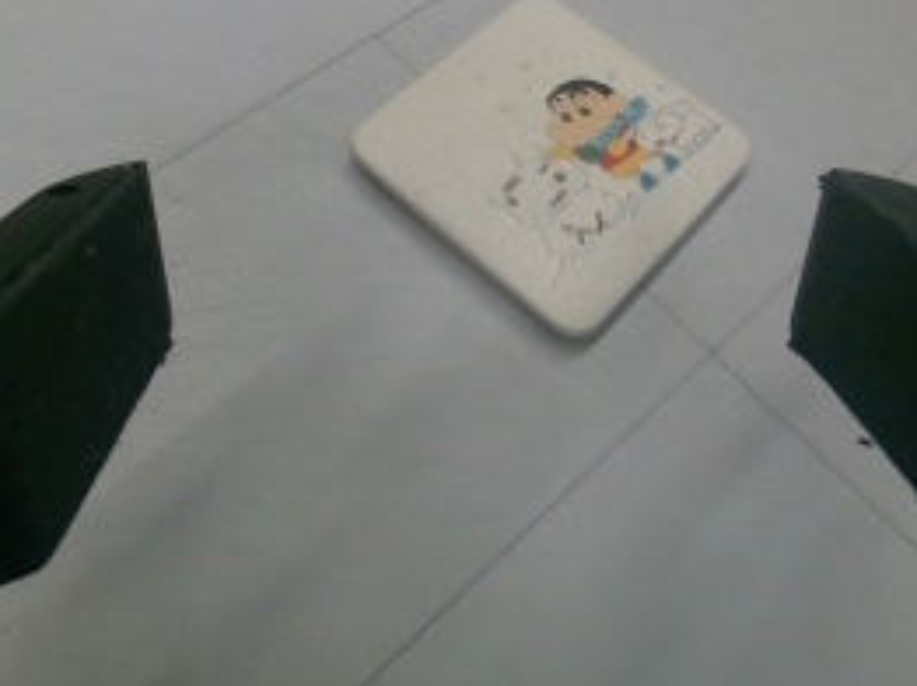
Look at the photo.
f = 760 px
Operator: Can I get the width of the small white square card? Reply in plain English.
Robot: Maybe 5.6cm.
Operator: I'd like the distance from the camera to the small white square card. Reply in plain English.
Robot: I'd estimate 14.1cm.
